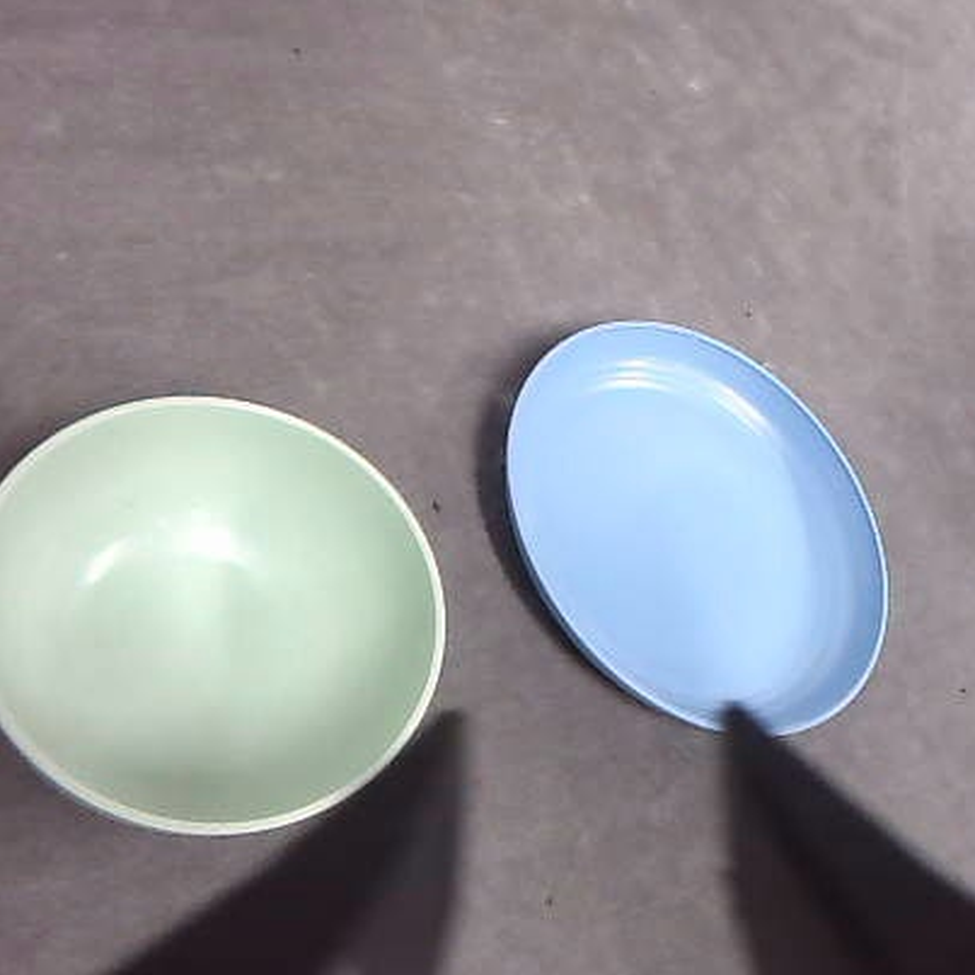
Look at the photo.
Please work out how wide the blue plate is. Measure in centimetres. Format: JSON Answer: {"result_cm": 19.7}
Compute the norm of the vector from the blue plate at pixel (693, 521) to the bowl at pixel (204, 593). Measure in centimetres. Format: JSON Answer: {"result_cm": 22.0}
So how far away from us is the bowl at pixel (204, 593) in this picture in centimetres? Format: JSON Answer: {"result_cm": 37.1}
